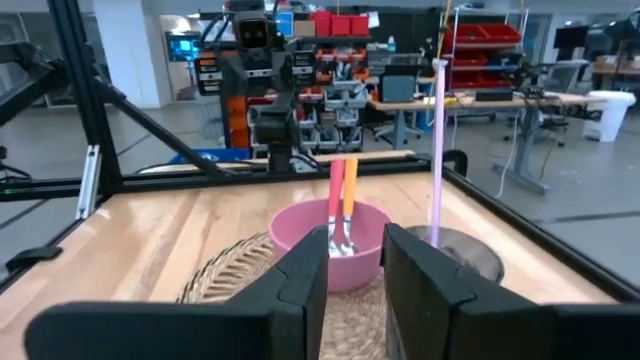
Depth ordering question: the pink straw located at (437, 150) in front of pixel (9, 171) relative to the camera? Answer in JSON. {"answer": true}
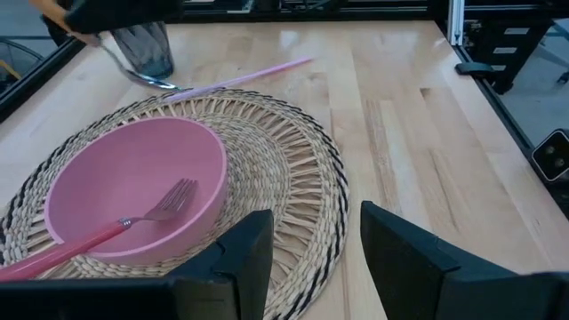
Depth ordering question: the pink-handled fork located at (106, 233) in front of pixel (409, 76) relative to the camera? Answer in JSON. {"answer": true}
